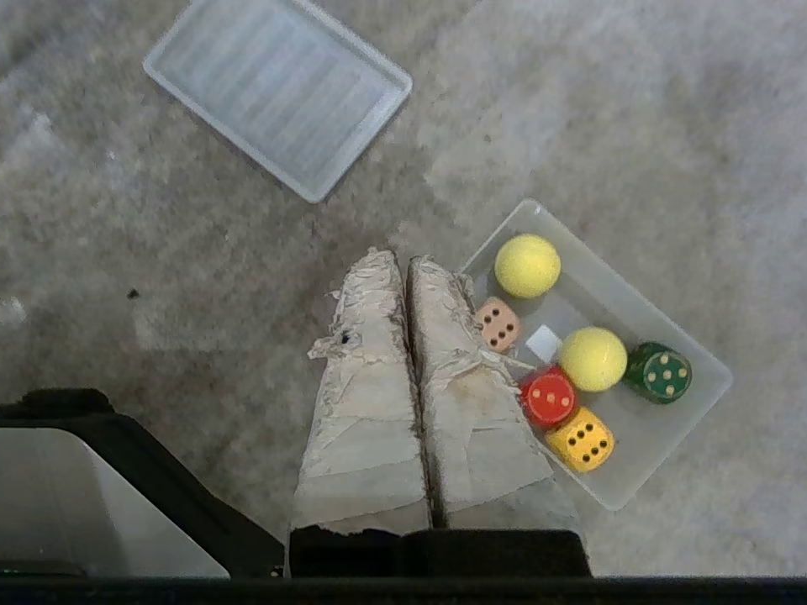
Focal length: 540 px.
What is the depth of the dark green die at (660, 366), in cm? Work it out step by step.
Real size ≈ 5.4 cm
Edges: (645, 398), (669, 348)
Apparent size = √((669 - 645)² + (398 - 348)²) = 55 px
Distance = focal length × real size / apparent size = 540 × 5.4 / 55 = 53.0 cm
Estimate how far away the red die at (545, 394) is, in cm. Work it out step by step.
Real size ≈ 5.3 cm
Edges: (535, 374), (560, 423)
Apparent size = √((560 - 535)² + (423 - 374)²) = 55 px
Distance = focal length × real size / apparent size = 540 × 5.3 / 55 = 52.0 cm
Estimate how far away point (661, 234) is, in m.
0.582
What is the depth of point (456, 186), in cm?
59.7
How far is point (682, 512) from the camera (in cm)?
56.4
